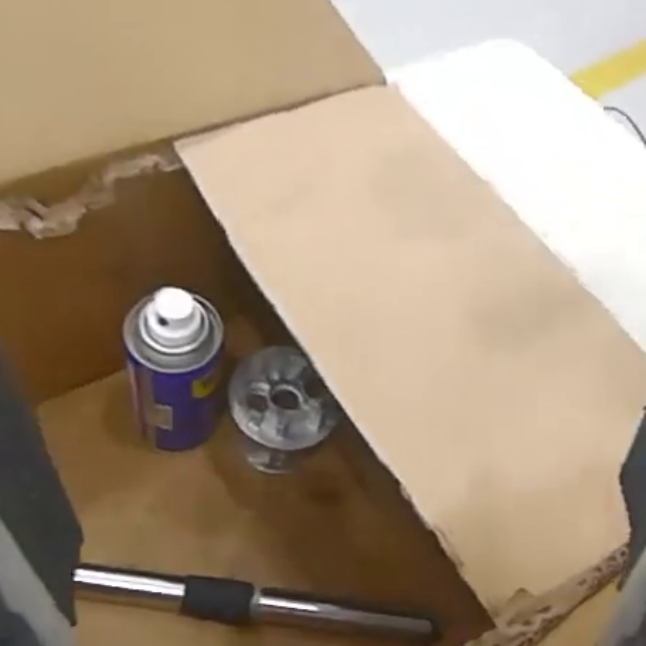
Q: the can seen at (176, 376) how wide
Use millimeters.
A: roughly 42 mm
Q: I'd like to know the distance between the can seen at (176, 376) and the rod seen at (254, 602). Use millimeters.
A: Roughly 115 mm in a straight line.
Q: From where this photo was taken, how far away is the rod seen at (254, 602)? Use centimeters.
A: Approximately 31.8 cm.
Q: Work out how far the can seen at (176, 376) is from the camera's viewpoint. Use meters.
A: Close to 0.298 m.
